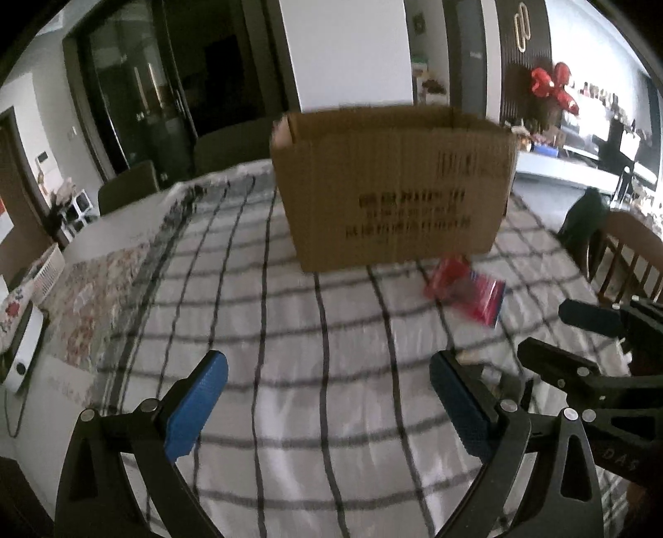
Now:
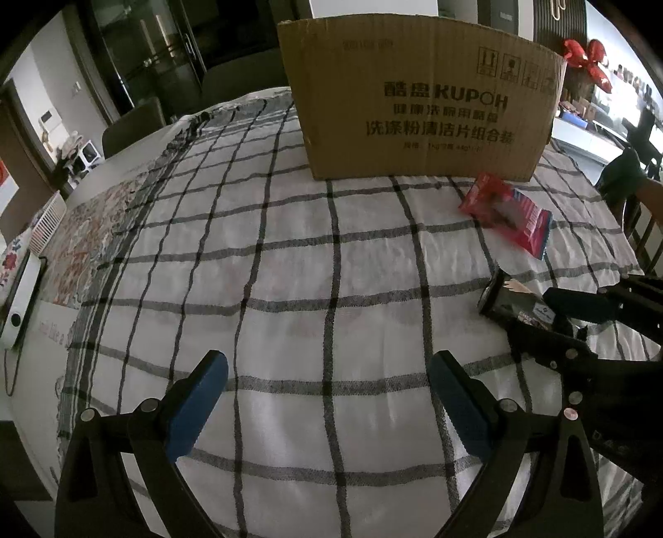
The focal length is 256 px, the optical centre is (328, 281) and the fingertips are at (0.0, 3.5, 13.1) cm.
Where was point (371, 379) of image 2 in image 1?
[357, 434]
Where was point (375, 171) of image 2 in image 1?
[354, 263]
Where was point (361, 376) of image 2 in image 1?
[349, 433]
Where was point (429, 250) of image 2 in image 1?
[398, 332]
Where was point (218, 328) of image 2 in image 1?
[236, 401]
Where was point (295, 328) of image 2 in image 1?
[297, 401]
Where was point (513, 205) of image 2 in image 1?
[469, 286]
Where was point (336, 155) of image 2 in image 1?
[321, 255]
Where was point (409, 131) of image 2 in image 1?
[381, 231]
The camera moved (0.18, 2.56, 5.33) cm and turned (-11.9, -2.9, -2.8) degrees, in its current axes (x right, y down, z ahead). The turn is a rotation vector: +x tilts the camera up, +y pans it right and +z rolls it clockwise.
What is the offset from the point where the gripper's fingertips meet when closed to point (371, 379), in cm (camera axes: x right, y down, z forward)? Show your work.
In image 1: (357, 434)
Lens distortion: too large to triangulate
Estimated depth ≈ 13.2 cm
Right of the camera ≈ 2.4 cm
Down from the camera ≈ 5.4 cm
From the fingertips = (right, down, depth) - fingertips = (2.4, 5.4, 13.2) - (0.0, 3.5, 13.1) = (2.4, 1.9, 0.1) cm
If I closed now, would that point be between the fingertips? no
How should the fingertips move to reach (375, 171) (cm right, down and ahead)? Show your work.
In image 1: (354, 263)
Lens distortion: too large to triangulate
Estimated depth ≈ 21.1 cm
Right of the camera ≈ 4.2 cm
Down from the camera ≈ -9.8 cm
From the fingertips = (right, down, depth) - fingertips = (4.2, -9.8, 21.1) - (0.0, 3.5, 13.1) = (4.2, -13.3, 8.0) cm
If I closed now, would that point be between the fingertips? no
